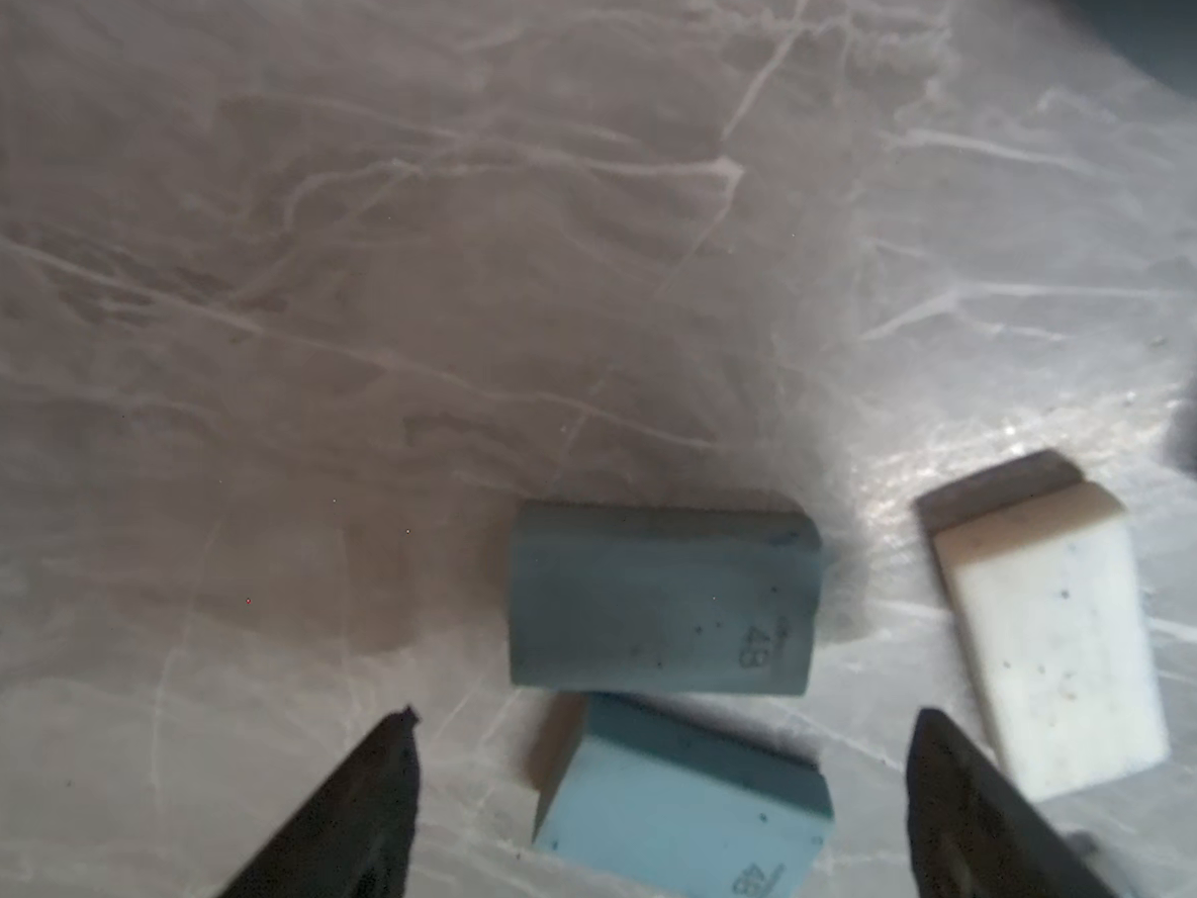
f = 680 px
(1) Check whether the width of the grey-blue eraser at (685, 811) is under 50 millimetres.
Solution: Yes
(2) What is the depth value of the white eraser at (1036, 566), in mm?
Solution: Around 94 millimetres
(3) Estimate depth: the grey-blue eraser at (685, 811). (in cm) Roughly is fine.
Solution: Around 11 centimetres
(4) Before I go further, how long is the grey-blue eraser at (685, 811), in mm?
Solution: Around 44 millimetres
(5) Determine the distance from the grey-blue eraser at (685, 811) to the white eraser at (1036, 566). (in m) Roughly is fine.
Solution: Around 0.06 metres
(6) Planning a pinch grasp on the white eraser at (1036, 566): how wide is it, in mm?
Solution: Around 24 millimetres
